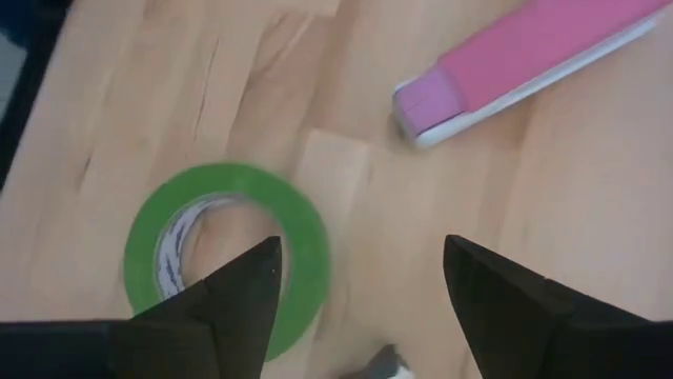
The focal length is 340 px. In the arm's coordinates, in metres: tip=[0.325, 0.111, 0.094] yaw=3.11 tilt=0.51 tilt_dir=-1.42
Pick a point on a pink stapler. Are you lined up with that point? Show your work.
Pink stapler: at (557, 35)
Going straight down, the gripper lands at: (367, 245)
Error right in the image ≈ 0.089 m
Error up in the image ≈ 0.097 m
Image right, in the arm's axes = (cos(yaw), sin(yaw)) = (cos(3.11), sin(3.11)) = (-1.000, 0.032)
Image up, in the arm's axes = (-sin(yaw), cos(yaw)) = (-0.032, -1.000)
Move = error right × image right + error up × image up = 0.089 × (-1.000, 0.032) + 0.097 × (-0.032, -1.000) = (-0.092, -0.094) m
Target = tip + move = (0.325, 0.111) + (-0.092, -0.094) = (0.233, 0.017) m
Distance to move = √((-0.092)² + (-0.094)²) = 0.132 m
Lined up (within 0.02 m)? 0.132 ≥ 0.02, so no
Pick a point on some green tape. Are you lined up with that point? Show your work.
Green tape: at (213, 184)
Going straight down, the gripper lands at: (367, 245)
Error right in the image ≈ -0.090 m
Error up in the image ≈ 0.034 m
Image right, in the arm's axes = (cos(yaw), sin(yaw)) = (cos(3.11), sin(3.11)) = (-1.000, 0.032)
Image up, in the arm's axes = (-sin(yaw), cos(yaw)) = (-0.032, -1.000)
Move = error right × image right + error up × image up = -0.090 × (-1.000, 0.032) + 0.034 × (-0.032, -1.000) = (0.089, -0.037) m
Target = tip + move = (0.325, 0.111) + (0.089, -0.037) = (0.414, 0.074) m
Distance to move = √(0.089² + (-0.037)²) = 0.096 m
Lined up (within 0.02 m)? 0.096 ≥ 0.02, so no
